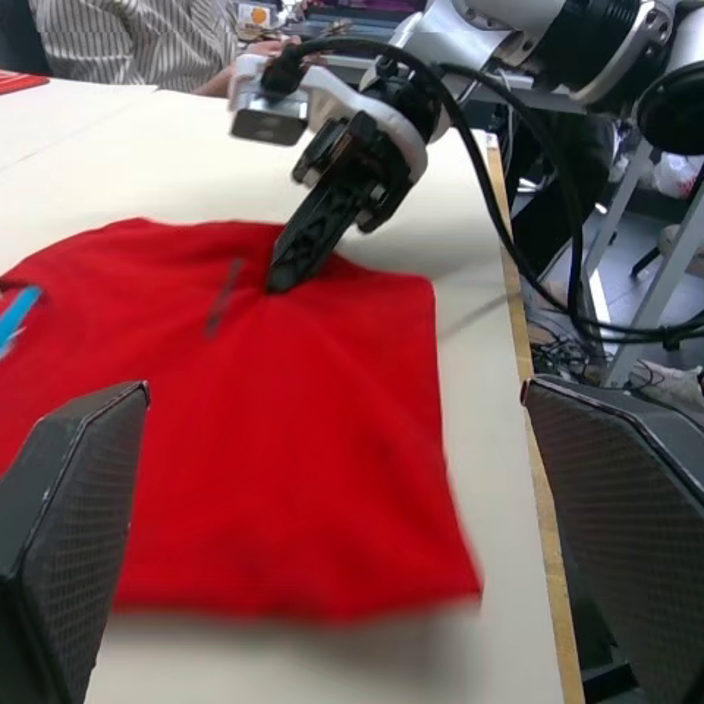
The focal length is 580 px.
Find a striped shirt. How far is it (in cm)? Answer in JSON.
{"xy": [170, 44], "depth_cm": 96.1}
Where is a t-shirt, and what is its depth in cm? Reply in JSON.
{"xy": [294, 499], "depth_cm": 18.3}
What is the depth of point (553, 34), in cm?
29.3
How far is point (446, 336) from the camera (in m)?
0.294
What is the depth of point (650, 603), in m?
0.069
